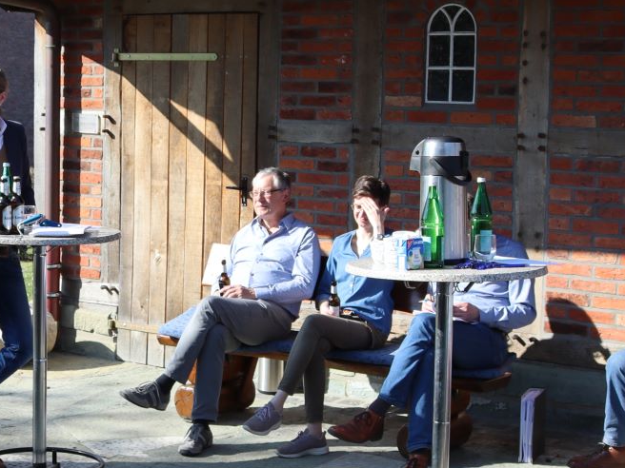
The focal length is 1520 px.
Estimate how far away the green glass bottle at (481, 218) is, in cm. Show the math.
Edges: (482, 177), (482, 259)
True size ≈ 33.7 cm
Size in pixels = 259 - 177 = 82 px
Distance from the camera = focal length · true size / size in pixels = 1520 · 33.7 / 82 = 624.7 cm
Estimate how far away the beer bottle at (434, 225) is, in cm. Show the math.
Edges: (433, 183), (433, 266)
True size ≈ 30.9 cm
Size in pixels = 266 - 183 = 83 px
Distance from the camera = focal length · true size / size in pixels = 1520 · 30.9 / 83 = 565.9 cm
